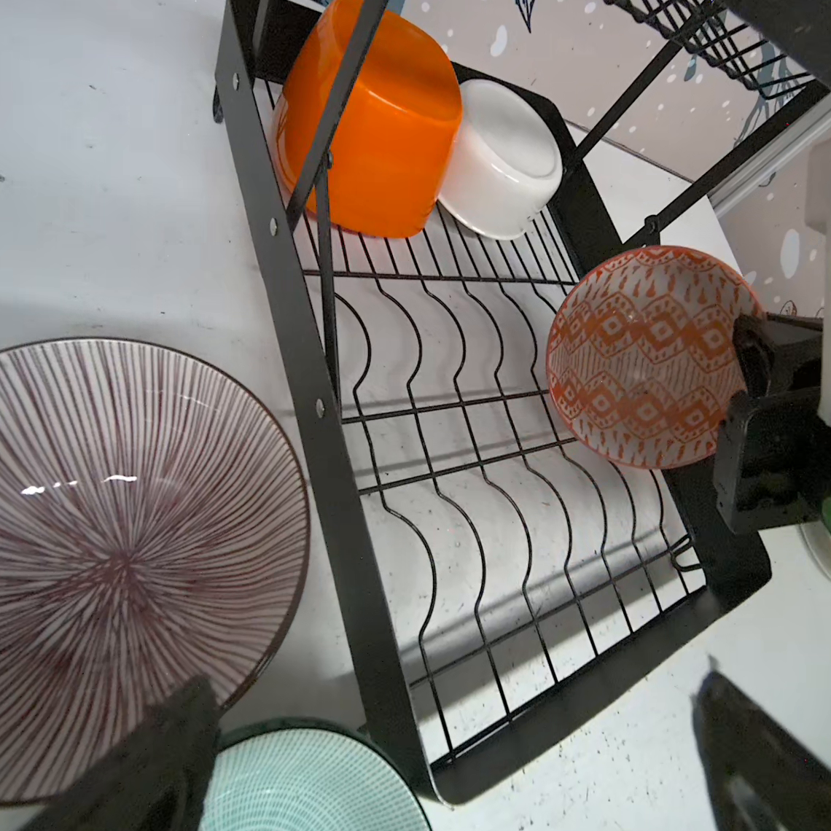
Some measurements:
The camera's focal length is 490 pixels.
Suppose the image were accidentally flipped left-to-right. On which side of centre would the orange-patterned bowl at (x=635, y=359) then be, left or right? Left
If the camera pans right, will the orange-patterned bowl at (x=635, y=359) drift toward the middle of the frame? Yes
